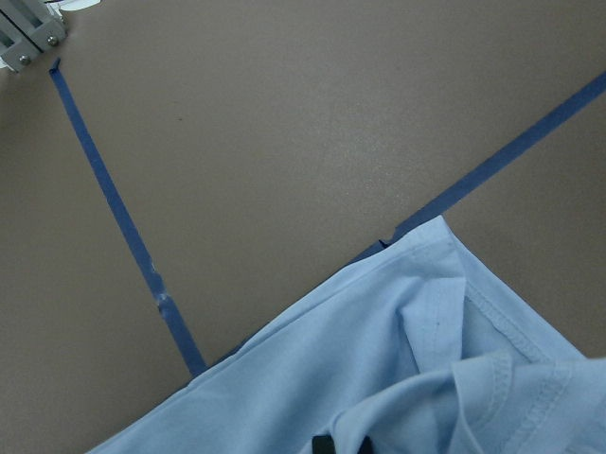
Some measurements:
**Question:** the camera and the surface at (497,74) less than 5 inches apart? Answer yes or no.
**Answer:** No

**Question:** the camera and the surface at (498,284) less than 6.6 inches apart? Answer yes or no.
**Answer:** No

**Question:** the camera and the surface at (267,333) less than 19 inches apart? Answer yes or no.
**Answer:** Yes

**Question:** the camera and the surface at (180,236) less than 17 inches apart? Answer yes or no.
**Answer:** Yes

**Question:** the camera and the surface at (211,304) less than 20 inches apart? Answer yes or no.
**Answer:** Yes

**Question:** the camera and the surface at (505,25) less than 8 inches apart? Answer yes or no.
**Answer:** No

